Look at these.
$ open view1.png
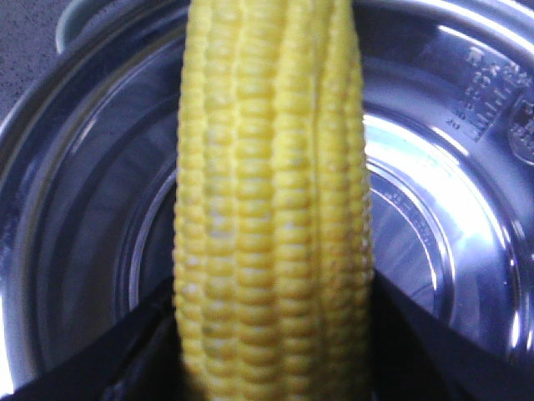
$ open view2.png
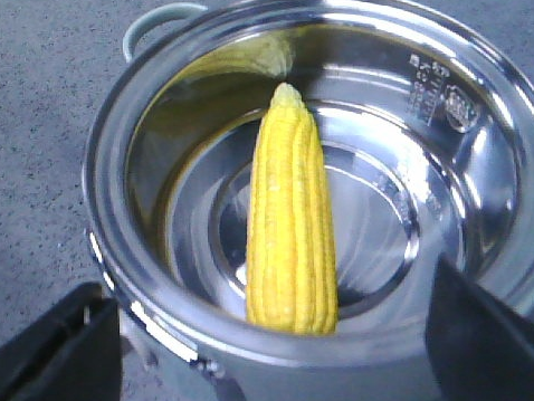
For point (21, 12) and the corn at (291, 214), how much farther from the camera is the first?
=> 0.244 m.
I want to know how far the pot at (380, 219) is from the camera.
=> 0.362 m.
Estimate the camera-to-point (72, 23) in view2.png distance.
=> 0.533 m.
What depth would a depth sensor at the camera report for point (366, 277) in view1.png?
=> 0.090 m.
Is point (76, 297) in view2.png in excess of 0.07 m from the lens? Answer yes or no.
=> Yes.
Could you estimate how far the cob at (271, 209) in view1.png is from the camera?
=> 0.078 m.
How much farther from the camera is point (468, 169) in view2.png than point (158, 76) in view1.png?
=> 0.151 m.
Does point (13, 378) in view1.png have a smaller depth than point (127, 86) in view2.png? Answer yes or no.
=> Yes.
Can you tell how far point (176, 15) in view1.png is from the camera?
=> 0.169 m.
